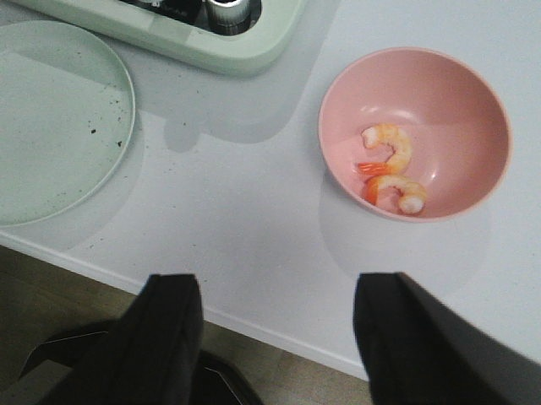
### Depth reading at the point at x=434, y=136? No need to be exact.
Around 13 inches.

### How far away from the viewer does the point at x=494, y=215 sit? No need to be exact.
Around 13 inches.

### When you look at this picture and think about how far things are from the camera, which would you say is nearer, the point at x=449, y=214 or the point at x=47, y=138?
The point at x=449, y=214.

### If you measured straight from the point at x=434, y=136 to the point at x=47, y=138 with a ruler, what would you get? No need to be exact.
Around 13 inches.

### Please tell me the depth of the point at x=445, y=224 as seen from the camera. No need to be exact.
Around 13 inches.

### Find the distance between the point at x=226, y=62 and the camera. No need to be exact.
Around 13 inches.

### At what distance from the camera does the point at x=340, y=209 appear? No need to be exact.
Around 13 inches.

